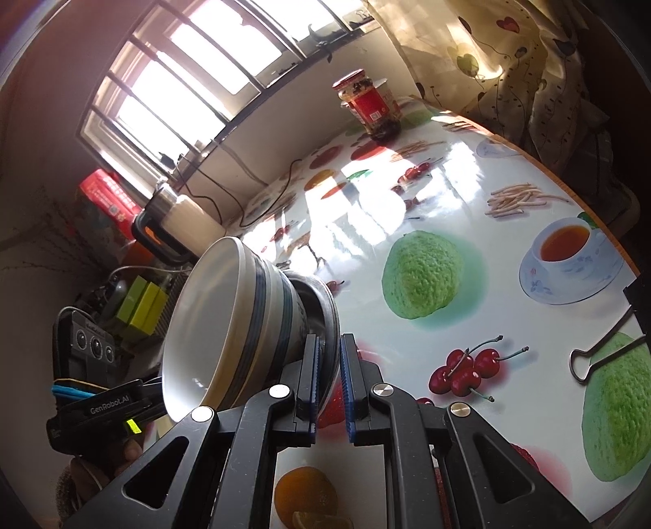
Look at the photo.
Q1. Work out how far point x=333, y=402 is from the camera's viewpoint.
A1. 17.7 cm.

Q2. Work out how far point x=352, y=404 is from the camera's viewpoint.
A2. 7.3 cm.

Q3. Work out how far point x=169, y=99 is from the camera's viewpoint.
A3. 49.5 cm.

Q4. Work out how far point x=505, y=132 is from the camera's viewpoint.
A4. 32.8 cm.

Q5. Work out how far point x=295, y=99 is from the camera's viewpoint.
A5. 52.6 cm.

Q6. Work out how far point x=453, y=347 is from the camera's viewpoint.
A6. 14.5 cm.

